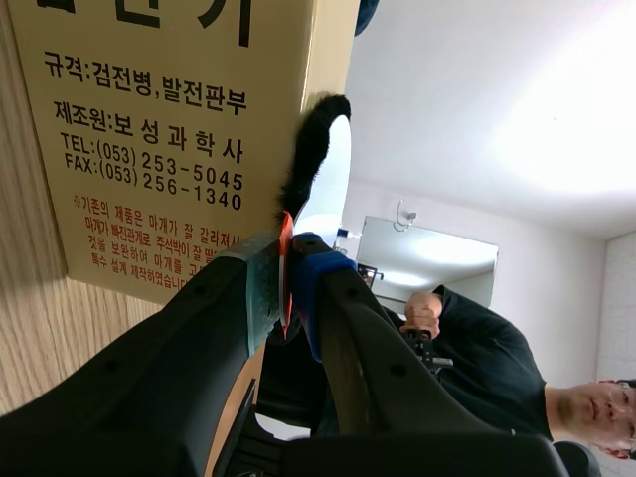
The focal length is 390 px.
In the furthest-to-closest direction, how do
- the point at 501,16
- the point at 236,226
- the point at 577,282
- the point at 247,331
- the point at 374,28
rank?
the point at 577,282 > the point at 374,28 > the point at 501,16 > the point at 236,226 > the point at 247,331

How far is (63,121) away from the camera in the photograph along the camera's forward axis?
0.14 metres

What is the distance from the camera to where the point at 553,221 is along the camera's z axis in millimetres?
2316

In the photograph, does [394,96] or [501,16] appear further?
[394,96]

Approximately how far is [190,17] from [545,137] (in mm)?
1800

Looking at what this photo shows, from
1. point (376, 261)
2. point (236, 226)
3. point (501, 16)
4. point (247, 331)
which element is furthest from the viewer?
point (376, 261)

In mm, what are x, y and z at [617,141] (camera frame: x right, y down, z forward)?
(1145, -371, 1494)

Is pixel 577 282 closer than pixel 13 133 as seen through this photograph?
No

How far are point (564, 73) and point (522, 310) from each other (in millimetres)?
1532

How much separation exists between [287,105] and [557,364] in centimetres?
266.6

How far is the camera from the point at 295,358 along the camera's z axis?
2.880 ft

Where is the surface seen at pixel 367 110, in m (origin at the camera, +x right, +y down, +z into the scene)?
(0.198, -0.579, 1.786)

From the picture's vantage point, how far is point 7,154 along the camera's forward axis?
142 millimetres

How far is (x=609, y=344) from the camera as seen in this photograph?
7.022 feet

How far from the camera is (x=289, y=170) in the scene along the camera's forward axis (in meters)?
0.13

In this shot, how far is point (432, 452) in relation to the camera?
43 mm

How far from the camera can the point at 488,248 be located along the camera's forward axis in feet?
8.21

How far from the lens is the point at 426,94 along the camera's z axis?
1.56 m

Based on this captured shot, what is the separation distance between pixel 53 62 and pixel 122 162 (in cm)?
3.9

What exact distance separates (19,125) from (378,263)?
2825 mm

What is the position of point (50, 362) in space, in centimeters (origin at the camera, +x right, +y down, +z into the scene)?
(-13.5, 6.2, 18.9)

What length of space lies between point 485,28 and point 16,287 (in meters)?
1.37

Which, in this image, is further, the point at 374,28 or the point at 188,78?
the point at 374,28
